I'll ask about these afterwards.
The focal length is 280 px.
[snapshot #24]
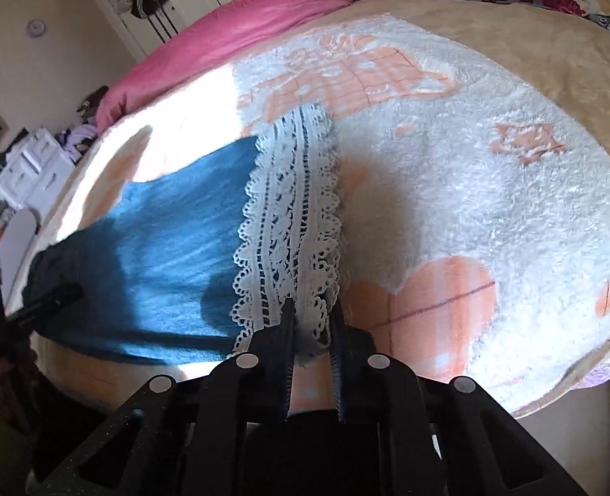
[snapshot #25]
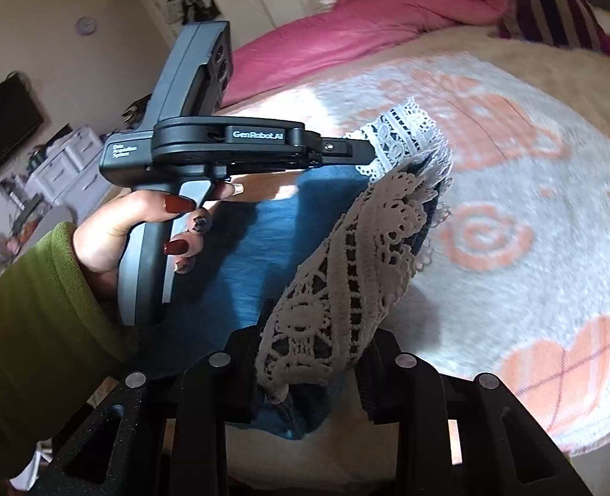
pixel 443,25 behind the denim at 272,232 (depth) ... 483mm.
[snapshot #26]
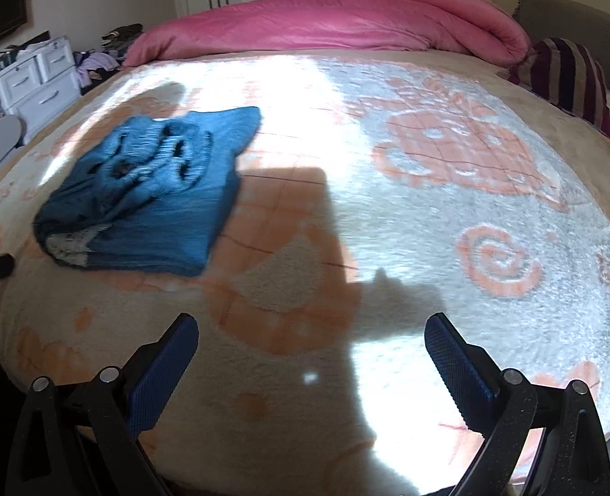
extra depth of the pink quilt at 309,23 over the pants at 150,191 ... 421mm.
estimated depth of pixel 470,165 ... 247mm.
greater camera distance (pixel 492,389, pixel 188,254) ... Pixel 188,254.
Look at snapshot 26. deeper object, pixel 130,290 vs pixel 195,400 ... Pixel 130,290.
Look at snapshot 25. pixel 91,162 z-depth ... 1337mm.
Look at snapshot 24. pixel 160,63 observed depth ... 727mm.
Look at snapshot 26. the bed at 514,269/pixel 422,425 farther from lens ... The bed at 514,269.
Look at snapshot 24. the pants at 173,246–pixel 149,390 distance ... 178mm.
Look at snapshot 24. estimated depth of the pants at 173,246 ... 221mm.
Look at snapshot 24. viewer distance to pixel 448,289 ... 130mm.
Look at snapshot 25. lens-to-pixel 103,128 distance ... 1728mm.
